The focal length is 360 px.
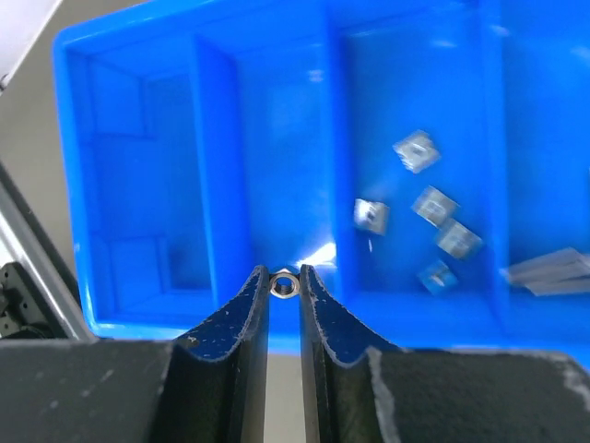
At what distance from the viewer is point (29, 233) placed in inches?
14.70

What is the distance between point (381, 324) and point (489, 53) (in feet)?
0.55

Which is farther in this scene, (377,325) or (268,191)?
(268,191)

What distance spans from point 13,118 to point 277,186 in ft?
1.00

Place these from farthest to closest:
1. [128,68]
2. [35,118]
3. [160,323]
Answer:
[35,118], [128,68], [160,323]

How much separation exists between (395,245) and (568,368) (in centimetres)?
21.7

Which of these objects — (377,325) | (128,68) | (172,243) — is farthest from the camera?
(172,243)

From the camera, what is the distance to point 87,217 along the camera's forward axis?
23.8 centimetres

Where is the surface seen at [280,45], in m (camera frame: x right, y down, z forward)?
(-0.010, -0.127, 0.255)

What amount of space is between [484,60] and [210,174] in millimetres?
180

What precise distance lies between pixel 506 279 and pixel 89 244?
0.25 metres

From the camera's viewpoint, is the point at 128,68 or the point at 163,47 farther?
the point at 128,68

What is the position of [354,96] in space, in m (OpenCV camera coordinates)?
(0.041, -0.087, 0.245)

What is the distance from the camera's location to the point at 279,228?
27.3 centimetres

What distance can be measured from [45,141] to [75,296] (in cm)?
15.8

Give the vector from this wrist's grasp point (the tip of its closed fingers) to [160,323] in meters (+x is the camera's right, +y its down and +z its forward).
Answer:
(-0.081, 0.042, 0.078)

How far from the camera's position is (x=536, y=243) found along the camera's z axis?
0.22m

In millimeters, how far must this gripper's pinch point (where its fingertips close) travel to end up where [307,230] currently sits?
119

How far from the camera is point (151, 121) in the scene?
0.30m

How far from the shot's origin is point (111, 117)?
0.853 ft

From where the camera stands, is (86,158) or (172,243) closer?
(86,158)

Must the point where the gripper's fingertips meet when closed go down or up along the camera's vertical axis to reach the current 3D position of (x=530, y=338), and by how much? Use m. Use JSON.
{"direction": "down", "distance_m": 0.035}

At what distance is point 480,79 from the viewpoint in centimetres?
21.8

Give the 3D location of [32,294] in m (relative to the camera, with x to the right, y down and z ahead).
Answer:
(-0.270, 0.072, 0.368)

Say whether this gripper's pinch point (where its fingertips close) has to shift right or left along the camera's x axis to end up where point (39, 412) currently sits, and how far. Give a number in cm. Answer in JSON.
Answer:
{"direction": "left", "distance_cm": 1.7}

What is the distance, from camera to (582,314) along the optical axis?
0.640 feet

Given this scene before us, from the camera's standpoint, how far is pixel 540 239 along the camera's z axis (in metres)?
0.22
